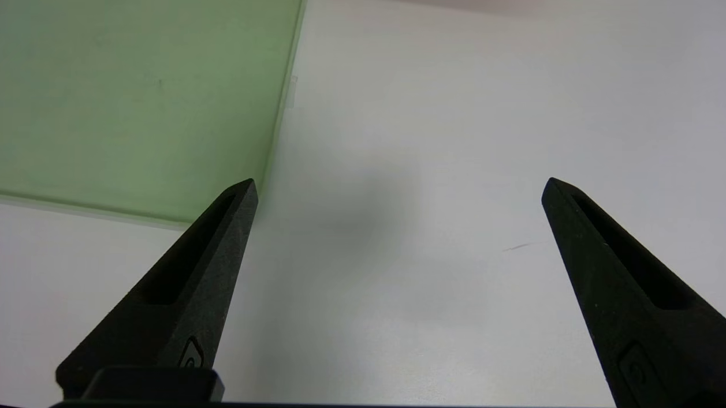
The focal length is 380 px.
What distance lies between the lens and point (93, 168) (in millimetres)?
299

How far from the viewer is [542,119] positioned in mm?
315

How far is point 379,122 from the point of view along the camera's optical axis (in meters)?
0.31

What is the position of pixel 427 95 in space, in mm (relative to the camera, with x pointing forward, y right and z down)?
(318, 55, -92)

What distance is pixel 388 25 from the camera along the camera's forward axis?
1.090 ft

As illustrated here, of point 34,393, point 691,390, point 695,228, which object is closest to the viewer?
point 691,390

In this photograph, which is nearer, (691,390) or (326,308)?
(691,390)

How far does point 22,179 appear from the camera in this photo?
11.65 inches

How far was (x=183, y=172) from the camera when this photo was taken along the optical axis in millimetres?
299

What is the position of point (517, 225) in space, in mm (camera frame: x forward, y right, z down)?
(295, 122, 17)

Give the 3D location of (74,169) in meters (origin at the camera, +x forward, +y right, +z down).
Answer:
(0.298, -0.230, -0.028)

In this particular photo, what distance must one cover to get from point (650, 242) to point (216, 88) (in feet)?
1.23

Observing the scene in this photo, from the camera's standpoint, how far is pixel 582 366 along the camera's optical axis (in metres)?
0.27

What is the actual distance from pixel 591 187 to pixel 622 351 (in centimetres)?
26.7

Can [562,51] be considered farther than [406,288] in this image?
Yes

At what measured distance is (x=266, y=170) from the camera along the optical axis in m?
0.30

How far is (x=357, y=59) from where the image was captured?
0.32 m

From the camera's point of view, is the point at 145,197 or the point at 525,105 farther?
the point at 525,105

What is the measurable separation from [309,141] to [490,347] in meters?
0.21

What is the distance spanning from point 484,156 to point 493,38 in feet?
0.37

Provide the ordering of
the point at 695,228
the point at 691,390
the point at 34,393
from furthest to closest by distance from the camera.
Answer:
1. the point at 695,228
2. the point at 34,393
3. the point at 691,390

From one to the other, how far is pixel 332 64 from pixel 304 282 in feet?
0.60

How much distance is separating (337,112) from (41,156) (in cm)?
24.0
